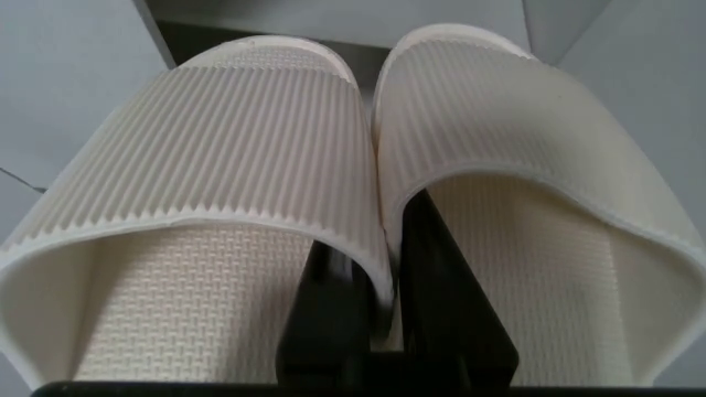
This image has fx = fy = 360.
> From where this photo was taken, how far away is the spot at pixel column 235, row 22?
Approx. 28.9cm.
